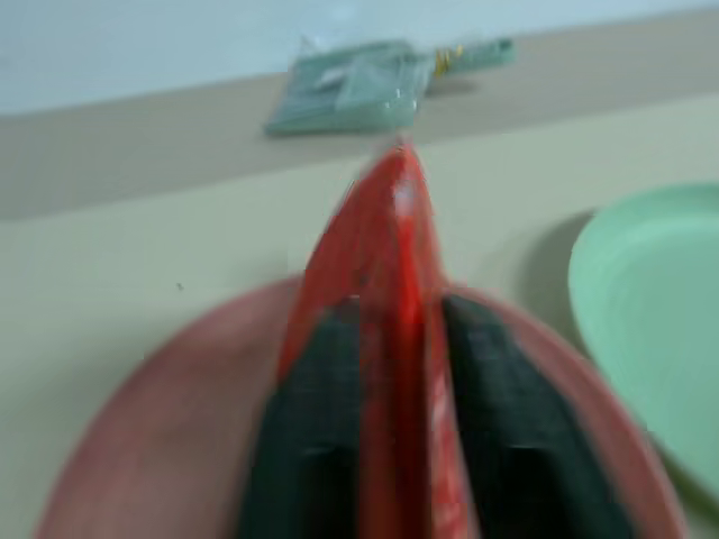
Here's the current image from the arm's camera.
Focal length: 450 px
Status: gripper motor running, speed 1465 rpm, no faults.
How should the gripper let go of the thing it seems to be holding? Lower it first, then open gently.
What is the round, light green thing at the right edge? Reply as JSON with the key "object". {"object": "plate"}
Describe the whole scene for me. A pointed red object sits between the dark fingers of a gripper, over a round pinkish dish on a pale surface. A light green dish is partly in view on the right, and a teal item that looks wrapped in clear plastic lies at the back. The picture is quite blurry.
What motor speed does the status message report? 1465 rpm
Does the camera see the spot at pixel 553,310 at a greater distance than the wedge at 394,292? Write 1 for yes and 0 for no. 1
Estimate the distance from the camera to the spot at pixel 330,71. Approx. 44.9 centimeters
